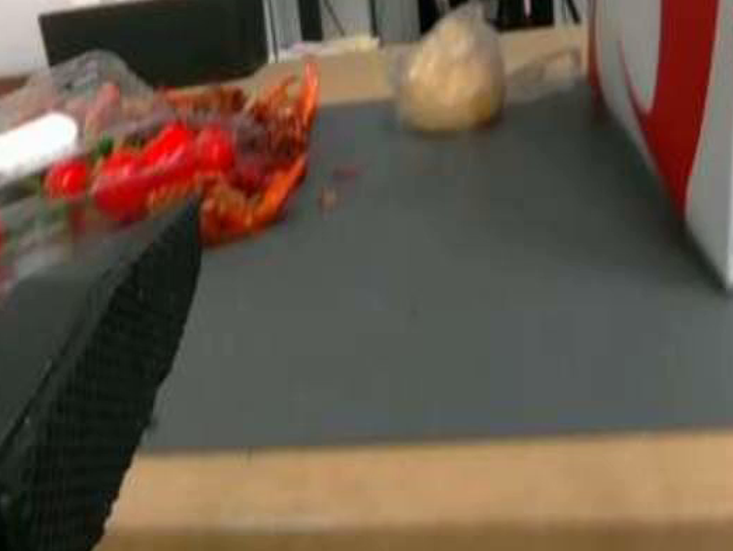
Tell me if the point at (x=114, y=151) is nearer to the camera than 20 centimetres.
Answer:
no
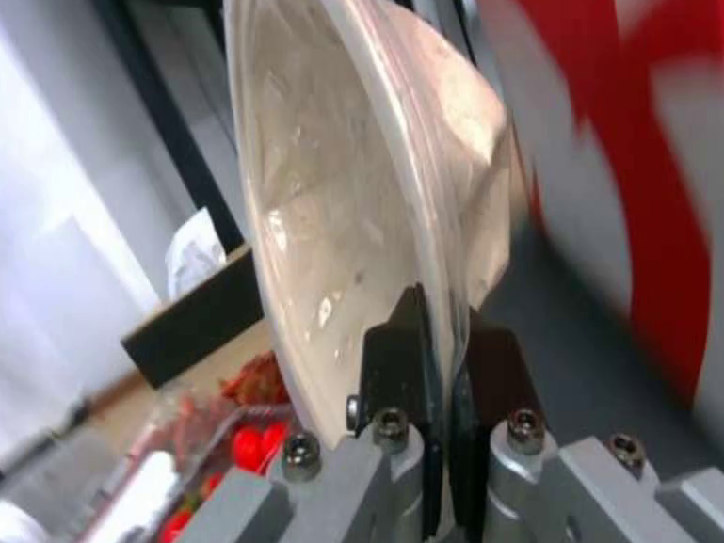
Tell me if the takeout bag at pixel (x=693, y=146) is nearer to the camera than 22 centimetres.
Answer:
yes
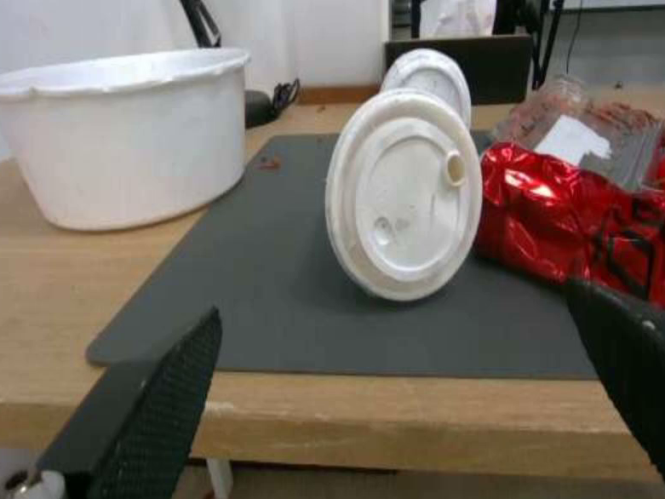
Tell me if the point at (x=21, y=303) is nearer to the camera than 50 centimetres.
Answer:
yes
